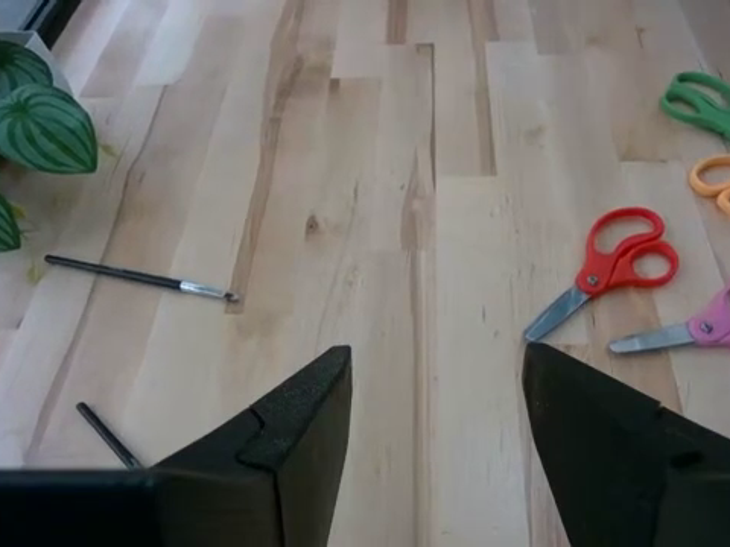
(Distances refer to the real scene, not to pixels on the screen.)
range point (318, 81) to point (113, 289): 22.8 centimetres.
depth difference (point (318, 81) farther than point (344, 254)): 9.2 centimetres.
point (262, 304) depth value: 30.9 centimetres.
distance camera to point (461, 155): 35.5 centimetres.
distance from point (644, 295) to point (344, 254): 18.5 centimetres.
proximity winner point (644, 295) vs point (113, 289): Point (644, 295).
